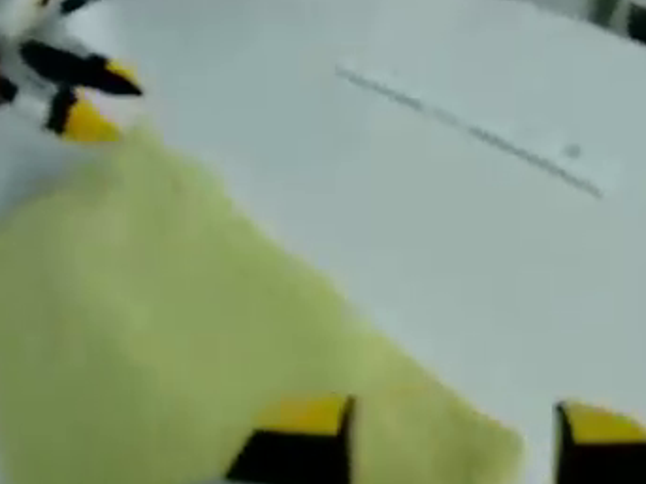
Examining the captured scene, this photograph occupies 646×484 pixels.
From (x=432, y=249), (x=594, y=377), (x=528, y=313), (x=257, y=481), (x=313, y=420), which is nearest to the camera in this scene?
(x=257, y=481)

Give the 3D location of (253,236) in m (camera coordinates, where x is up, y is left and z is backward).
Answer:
(0.003, 0.041, -0.227)

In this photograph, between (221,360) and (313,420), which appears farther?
(221,360)

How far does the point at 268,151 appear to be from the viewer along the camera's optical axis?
0.295m

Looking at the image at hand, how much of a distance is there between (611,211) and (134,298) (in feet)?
1.007

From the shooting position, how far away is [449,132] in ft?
0.975

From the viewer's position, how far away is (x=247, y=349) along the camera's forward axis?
0.175 meters

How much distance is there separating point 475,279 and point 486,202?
6.6 centimetres

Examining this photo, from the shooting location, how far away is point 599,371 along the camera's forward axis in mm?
146

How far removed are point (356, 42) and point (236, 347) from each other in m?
0.425

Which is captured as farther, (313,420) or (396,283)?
(396,283)

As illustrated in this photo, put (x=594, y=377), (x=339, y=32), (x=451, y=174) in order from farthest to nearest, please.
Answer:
(x=339, y=32), (x=451, y=174), (x=594, y=377)

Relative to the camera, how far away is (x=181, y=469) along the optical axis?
0.137 metres

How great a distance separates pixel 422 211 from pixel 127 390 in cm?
19.6

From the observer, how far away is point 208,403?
15.8cm

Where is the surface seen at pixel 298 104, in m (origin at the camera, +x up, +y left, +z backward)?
(0.123, 0.027, -0.346)

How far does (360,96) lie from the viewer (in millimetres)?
349

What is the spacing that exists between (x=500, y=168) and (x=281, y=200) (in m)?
0.156

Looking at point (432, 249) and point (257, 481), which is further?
point (432, 249)

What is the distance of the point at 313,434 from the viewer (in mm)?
93

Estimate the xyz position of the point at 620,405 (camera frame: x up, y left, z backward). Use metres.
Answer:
(-0.080, -0.128, -0.132)

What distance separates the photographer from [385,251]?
8.51 inches

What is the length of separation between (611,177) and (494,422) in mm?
222
